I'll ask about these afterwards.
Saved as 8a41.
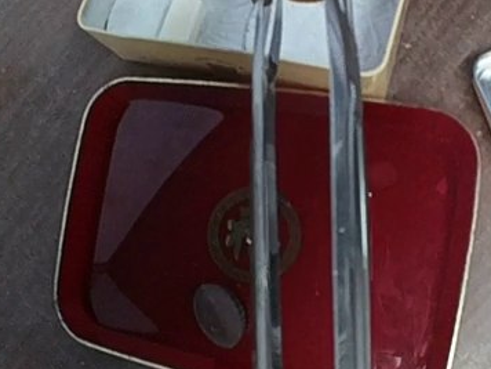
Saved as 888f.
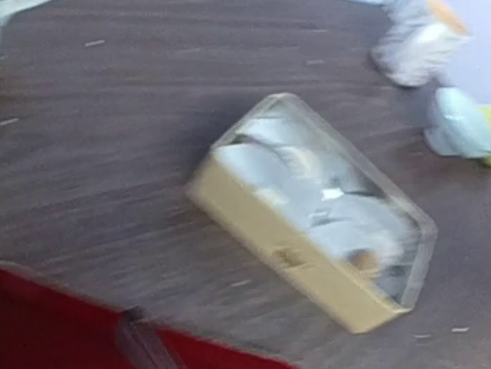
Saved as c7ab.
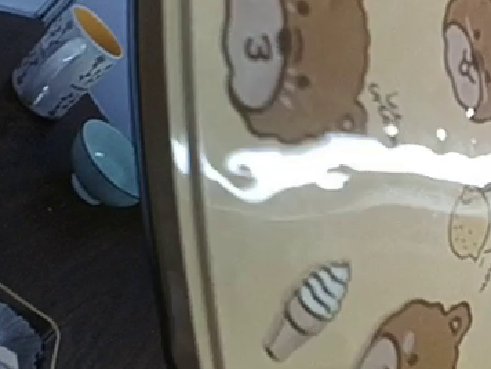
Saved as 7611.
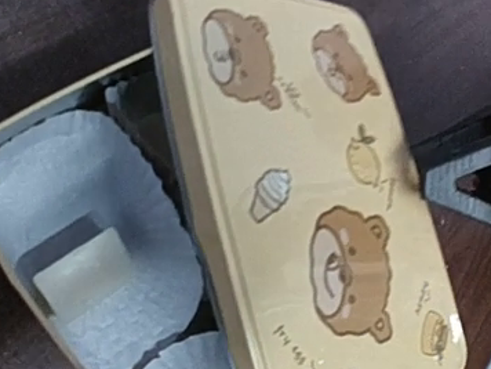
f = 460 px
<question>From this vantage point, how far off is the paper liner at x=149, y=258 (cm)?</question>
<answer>17.9 cm.</answer>
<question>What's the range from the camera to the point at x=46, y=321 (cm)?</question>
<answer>12.4 cm.</answer>
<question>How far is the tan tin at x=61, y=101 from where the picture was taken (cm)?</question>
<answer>15.0 cm.</answer>
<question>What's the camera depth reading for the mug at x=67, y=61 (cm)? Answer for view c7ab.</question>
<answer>48.4 cm.</answer>
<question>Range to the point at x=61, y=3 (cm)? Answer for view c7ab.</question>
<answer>72.2 cm.</answer>
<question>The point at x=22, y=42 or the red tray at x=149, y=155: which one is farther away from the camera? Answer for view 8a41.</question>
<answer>The point at x=22, y=42.</answer>
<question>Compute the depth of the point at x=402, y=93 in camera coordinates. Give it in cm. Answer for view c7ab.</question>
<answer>9.6 cm.</answer>
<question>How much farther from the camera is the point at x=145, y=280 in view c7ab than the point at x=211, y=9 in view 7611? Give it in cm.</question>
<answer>35.0 cm.</answer>
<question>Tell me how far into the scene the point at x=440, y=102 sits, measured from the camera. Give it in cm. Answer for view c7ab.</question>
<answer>10.1 cm.</answer>
